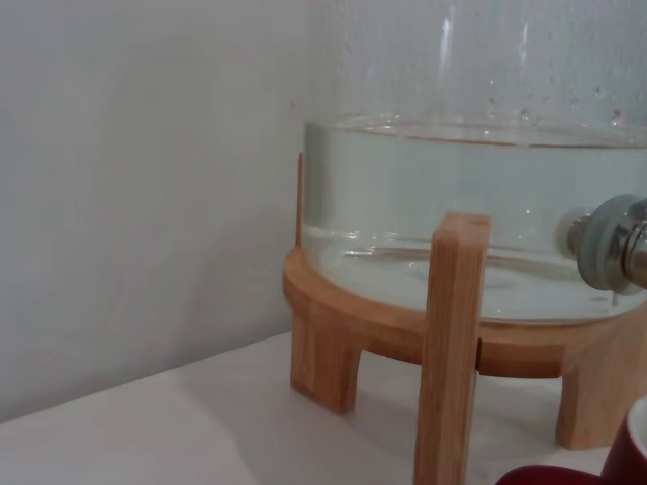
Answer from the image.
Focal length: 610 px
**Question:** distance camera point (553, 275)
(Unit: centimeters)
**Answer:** 22.1 cm.

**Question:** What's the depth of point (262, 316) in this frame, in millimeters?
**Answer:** Depth: 424 mm.

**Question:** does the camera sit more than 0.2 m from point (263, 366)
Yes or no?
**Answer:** yes

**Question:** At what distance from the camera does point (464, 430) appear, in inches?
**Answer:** It's 7.3 in away.

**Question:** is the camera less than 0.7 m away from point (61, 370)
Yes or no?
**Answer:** yes

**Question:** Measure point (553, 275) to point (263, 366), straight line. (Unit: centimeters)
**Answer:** The distance is about 21.1 cm.

